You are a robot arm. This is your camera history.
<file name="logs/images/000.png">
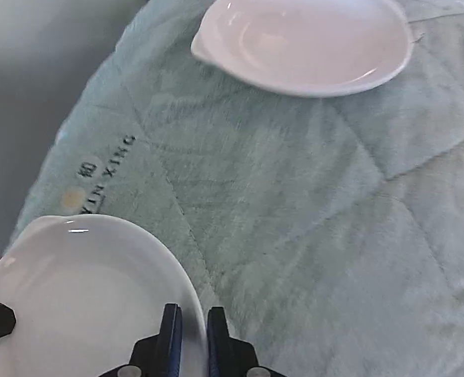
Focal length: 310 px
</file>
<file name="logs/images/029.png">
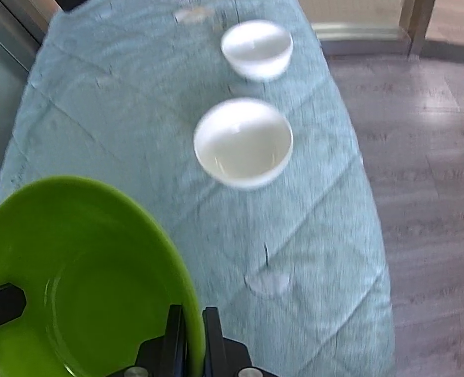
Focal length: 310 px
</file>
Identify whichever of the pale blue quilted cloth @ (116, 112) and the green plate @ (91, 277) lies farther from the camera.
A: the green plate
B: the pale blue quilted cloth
B
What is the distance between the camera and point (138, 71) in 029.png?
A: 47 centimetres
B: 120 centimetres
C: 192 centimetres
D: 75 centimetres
A
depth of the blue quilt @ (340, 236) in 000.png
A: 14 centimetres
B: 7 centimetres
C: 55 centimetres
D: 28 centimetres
A
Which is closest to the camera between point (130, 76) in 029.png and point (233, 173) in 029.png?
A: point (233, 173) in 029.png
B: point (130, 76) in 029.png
A
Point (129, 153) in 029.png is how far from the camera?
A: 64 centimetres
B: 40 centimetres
B
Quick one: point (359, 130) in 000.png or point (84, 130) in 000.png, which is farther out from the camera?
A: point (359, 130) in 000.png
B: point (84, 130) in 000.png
B
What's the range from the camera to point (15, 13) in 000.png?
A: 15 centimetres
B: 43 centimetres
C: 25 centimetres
B
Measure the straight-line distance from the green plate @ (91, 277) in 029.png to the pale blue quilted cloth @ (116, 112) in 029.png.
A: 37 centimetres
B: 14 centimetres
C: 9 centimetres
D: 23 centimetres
A
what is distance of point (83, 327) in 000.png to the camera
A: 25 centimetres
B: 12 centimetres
B
